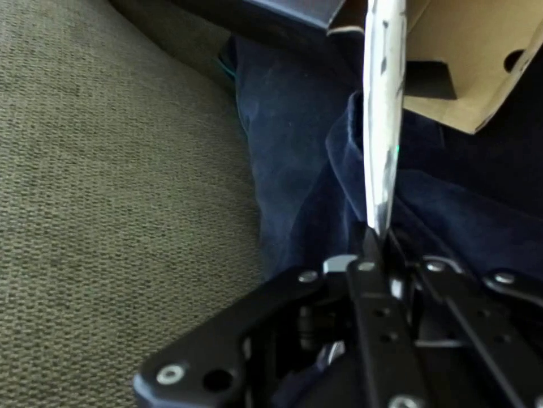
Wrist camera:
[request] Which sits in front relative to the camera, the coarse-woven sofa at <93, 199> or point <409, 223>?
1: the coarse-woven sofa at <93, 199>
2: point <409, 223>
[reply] 2
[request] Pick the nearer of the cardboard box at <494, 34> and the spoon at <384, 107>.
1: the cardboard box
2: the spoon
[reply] 2
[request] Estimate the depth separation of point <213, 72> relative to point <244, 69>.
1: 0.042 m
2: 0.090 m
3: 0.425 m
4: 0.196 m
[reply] 2
